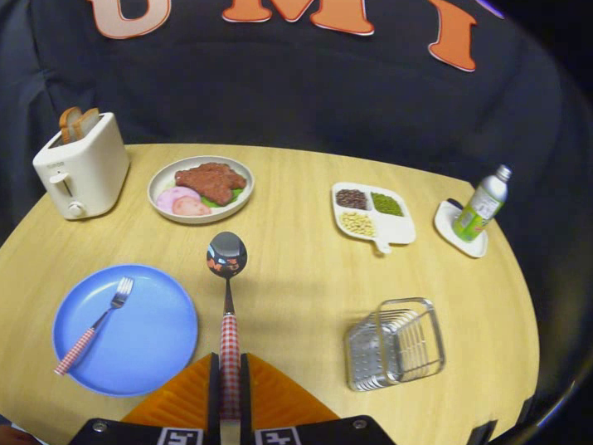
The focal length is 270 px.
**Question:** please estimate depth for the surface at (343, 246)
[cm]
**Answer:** 43.1

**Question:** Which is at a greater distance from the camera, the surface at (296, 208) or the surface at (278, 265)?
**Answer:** surface at (296, 208)

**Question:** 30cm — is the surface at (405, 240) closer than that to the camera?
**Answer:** No

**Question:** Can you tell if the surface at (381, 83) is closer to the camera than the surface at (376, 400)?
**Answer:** No

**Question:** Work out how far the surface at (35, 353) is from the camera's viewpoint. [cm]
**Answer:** 19.7

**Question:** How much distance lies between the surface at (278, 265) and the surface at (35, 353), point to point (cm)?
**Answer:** 39.7

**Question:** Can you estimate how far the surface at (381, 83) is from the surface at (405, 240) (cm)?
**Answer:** 43.6

